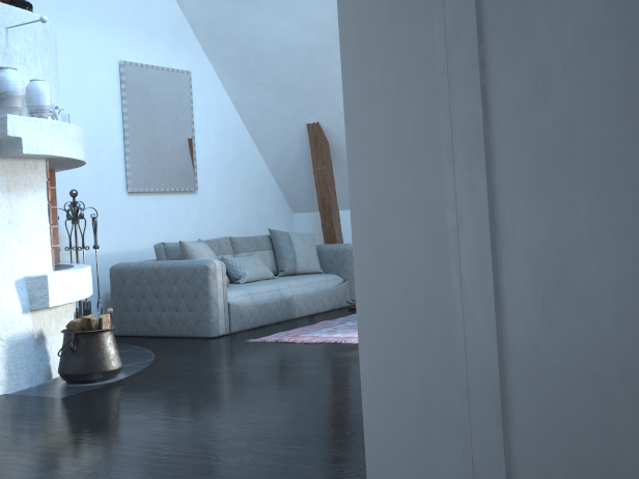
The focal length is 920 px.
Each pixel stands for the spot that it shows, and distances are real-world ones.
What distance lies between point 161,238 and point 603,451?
25.5ft

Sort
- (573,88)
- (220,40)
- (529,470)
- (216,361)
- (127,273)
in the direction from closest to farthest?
(573,88) < (529,470) < (216,361) < (127,273) < (220,40)

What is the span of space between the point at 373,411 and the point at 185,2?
24.5 feet

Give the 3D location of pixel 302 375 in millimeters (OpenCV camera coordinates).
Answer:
(-97, 773, 5259)

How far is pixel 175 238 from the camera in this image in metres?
8.82

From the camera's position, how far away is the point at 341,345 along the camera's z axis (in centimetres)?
636

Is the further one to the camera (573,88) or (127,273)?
(127,273)

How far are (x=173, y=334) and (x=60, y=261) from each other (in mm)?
1143

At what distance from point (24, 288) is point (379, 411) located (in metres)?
3.94

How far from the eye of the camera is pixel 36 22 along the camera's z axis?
5843mm

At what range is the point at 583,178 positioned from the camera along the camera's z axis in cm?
109

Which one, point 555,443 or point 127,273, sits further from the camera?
point 127,273

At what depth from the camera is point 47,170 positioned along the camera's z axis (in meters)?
5.78

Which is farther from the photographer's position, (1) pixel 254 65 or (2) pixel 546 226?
(1) pixel 254 65

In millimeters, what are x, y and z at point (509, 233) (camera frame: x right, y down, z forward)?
(271, -8, 1311)

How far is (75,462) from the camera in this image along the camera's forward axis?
11.9ft

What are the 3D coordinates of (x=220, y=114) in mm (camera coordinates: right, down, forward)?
(-1025, -1295, 9482)

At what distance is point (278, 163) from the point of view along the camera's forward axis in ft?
33.0

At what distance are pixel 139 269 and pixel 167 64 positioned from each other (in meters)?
2.29

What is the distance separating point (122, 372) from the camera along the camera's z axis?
5.82 m

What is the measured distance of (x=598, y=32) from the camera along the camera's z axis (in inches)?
40.6

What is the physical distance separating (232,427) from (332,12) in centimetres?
523

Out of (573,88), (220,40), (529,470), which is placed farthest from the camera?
(220,40)
